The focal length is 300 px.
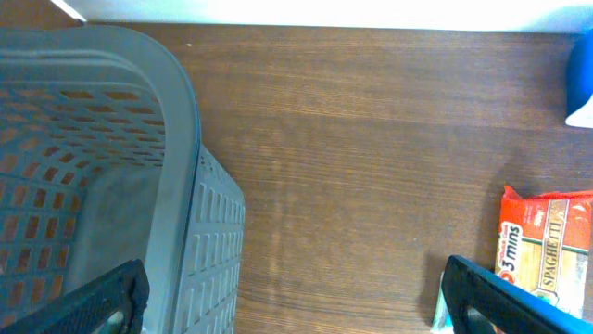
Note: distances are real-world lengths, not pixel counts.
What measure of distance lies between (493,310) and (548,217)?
35.7 cm

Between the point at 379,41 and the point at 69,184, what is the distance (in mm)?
485

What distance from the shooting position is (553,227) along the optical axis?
0.332m

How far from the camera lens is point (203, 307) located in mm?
239

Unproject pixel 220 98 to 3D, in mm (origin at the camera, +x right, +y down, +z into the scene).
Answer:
(-121, -108, 474)

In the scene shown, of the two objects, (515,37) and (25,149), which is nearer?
(25,149)

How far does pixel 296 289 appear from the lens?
0.399 m

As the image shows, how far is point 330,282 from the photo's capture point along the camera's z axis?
39.7 cm

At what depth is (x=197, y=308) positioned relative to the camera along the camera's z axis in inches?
8.91

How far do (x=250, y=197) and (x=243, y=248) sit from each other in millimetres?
71

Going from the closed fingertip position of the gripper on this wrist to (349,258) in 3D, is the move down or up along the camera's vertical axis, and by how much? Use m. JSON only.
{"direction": "down", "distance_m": 0.087}

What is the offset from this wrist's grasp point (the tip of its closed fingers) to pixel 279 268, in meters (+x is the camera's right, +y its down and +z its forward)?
(-0.024, 0.103, 0.312)

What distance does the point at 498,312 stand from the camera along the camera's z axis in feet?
0.226

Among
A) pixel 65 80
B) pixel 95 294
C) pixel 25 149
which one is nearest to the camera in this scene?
pixel 95 294

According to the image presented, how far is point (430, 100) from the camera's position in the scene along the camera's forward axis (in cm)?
43.5

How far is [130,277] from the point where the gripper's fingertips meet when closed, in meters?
0.048

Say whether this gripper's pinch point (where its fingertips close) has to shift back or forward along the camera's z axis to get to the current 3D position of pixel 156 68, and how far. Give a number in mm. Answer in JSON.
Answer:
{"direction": "forward", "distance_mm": 68}

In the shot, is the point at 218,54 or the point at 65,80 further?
the point at 218,54

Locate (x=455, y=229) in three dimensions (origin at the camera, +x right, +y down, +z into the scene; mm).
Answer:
(208, 82, 394)

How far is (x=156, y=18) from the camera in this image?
511 millimetres

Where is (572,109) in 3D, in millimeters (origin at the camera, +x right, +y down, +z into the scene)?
(368, -77, 399)

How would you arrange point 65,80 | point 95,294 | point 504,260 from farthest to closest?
point 504,260 > point 65,80 > point 95,294

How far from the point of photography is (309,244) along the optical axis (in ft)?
1.346

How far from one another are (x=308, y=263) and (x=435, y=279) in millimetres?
164

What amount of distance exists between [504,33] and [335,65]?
25.3 centimetres

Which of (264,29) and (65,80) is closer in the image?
(65,80)

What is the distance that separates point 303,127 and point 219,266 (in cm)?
24.1
